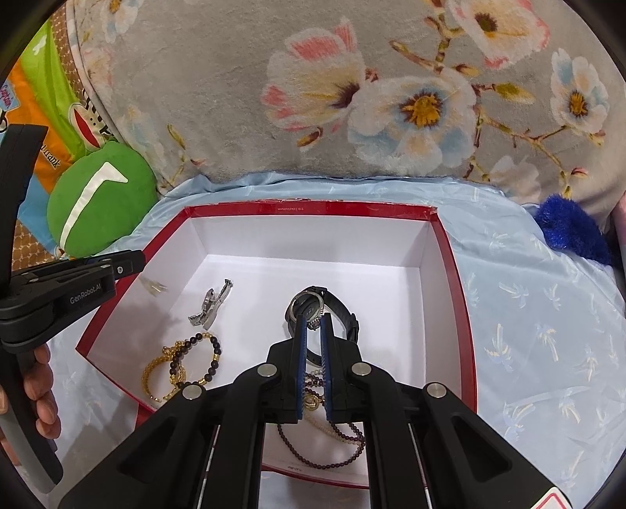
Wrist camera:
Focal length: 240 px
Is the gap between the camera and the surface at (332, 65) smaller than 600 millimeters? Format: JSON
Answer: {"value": true}
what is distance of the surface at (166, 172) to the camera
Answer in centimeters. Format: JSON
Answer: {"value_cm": 50.1}
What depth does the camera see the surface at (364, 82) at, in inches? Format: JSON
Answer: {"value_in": 11.1}
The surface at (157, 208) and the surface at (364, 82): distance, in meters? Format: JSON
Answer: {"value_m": 0.529}
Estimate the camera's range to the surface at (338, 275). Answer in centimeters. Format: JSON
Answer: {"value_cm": 29.9}
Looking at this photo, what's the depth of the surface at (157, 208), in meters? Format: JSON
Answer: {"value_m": 0.497}
